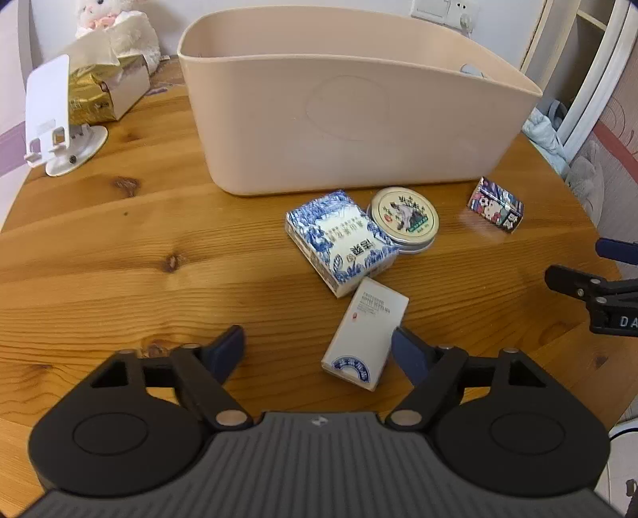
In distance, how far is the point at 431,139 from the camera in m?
0.194

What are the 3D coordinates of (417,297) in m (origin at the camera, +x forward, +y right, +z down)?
(0.195, 0.066, 0.025)

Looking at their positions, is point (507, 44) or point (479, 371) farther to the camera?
point (507, 44)

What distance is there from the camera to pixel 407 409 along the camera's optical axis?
0.209 feet

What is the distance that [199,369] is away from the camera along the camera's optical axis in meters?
0.083

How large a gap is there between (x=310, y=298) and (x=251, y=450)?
5.50 inches

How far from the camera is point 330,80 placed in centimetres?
13.9

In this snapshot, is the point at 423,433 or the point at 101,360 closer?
the point at 423,433

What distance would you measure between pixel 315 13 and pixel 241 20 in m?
0.081

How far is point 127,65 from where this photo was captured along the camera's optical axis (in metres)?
0.270

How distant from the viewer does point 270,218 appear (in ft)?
0.720

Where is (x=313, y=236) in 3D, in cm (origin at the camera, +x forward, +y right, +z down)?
(18.7, -0.4, -1.6)

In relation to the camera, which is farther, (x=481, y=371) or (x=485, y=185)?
(x=485, y=185)

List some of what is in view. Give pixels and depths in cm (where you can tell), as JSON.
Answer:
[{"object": "gold-wrapped packet", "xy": [92, 95], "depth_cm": 24.8}, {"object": "white phone stand", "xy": [52, 119]}, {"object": "large beige bin", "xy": [342, 119], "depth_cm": 16.6}]

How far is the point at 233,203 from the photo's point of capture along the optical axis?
0.224 metres

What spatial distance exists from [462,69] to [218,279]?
1.146 feet

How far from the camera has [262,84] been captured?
13.5 cm

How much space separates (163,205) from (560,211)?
1.411 feet
